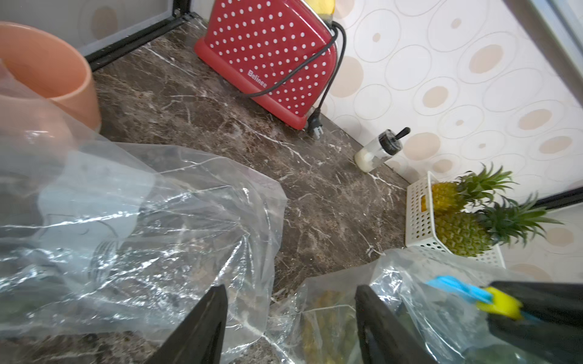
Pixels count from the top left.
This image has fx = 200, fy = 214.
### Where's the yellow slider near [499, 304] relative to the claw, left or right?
right

